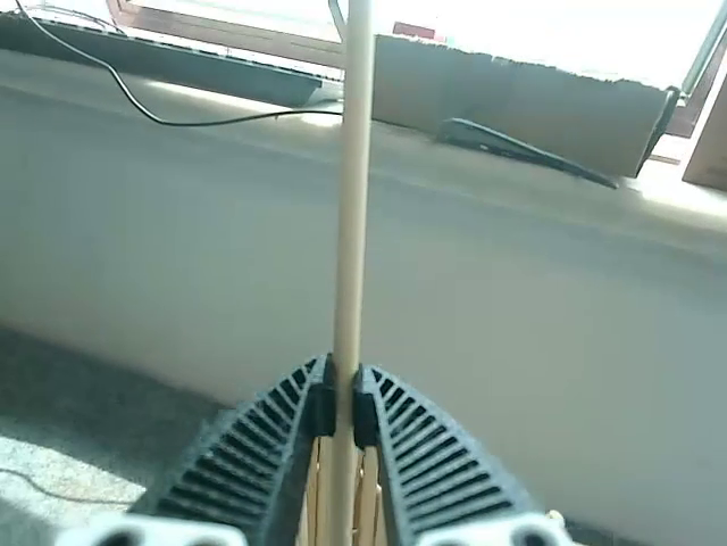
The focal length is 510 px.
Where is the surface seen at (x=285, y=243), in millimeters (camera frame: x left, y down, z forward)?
(71, -23, 403)

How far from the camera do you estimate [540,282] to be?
0.354 metres

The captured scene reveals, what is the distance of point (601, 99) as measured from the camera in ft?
0.887

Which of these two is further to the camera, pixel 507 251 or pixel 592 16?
pixel 592 16

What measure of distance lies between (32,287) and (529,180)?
0.471 m

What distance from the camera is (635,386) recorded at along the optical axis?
361 mm

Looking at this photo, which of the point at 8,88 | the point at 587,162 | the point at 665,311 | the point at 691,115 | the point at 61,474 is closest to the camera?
the point at 587,162

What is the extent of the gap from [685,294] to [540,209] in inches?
4.47

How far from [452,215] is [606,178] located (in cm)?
10.5

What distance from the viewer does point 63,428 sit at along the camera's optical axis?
1.351ft

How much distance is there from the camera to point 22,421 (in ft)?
1.347

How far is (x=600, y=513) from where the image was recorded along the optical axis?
405 mm

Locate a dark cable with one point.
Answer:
[175,124]

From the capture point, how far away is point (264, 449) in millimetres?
94

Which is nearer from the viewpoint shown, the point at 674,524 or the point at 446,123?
the point at 446,123

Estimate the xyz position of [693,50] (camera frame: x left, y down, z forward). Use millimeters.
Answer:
(-351, -246, 566)

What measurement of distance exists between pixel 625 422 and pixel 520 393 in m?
0.075

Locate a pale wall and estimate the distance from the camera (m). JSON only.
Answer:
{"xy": [511, 320], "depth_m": 0.371}

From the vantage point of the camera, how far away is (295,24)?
713 millimetres
